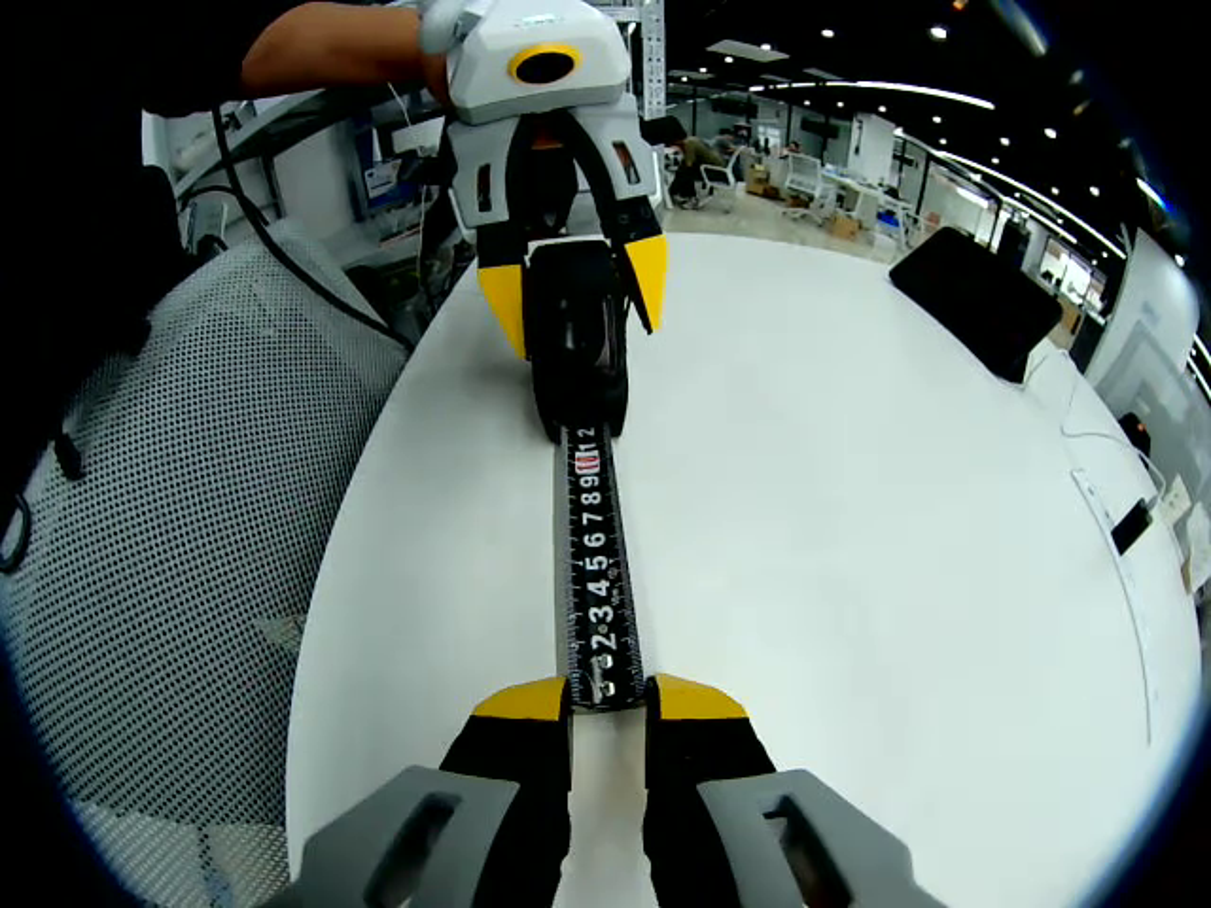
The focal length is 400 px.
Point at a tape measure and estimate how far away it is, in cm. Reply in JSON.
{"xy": [598, 606], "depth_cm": 13.3}
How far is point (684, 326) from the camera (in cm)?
27.7
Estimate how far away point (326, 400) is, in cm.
21.2
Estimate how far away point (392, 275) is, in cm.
102.3
